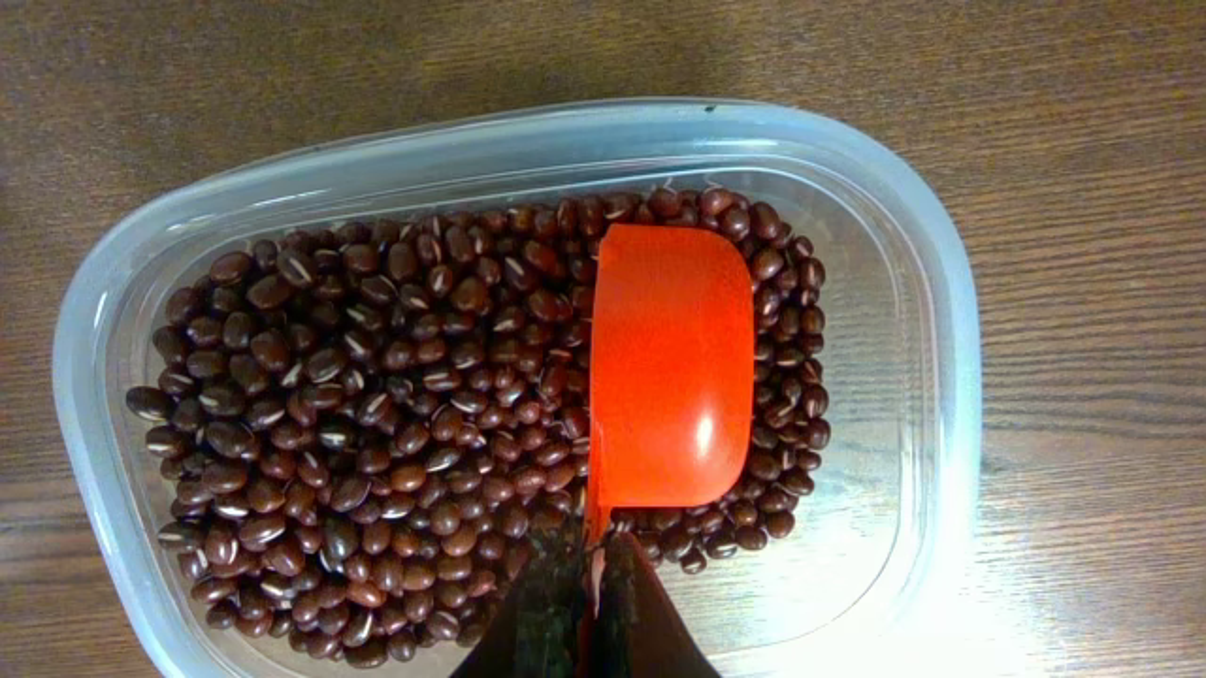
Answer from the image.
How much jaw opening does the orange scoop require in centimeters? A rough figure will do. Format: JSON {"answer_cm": 3}
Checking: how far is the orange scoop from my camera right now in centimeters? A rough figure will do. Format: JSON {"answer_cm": 11}
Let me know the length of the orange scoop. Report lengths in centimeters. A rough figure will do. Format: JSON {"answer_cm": 5}
